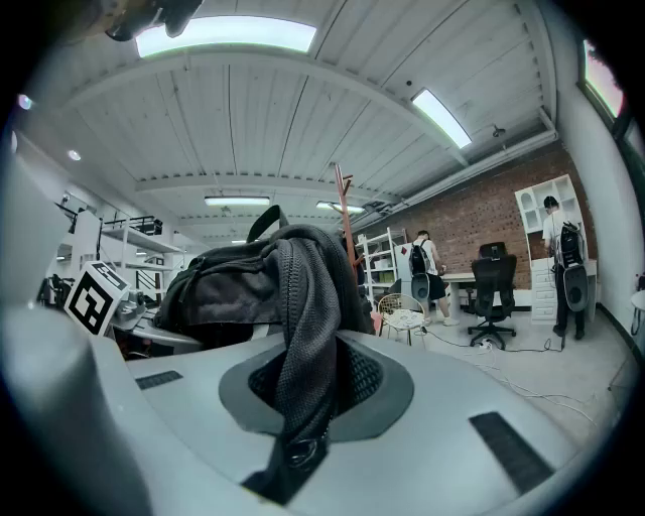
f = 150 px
Tell me the distance between the spot at pixel (283, 309) and the spot at pixel (251, 172).
A. 2.91m
B. 4.96m
A. 2.91m
What's the camera depth reading for the spot at pixel (256, 142)?
A. 0.37m
B. 0.80m
C. 3.60m
D. 1.69m
D. 1.69m
Which is closer: the spot at pixel (426, 347), the spot at pixel (269, 157)?
A. the spot at pixel (426, 347)
B. the spot at pixel (269, 157)
A. the spot at pixel (426, 347)
What's the camera depth reading for the spot at pixel (283, 309)?
A. 0.09m
B. 0.17m
A. 0.09m
The spot at pixel (431, 192) closer than the spot at pixel (251, 172)?
A. Yes
B. No
B. No
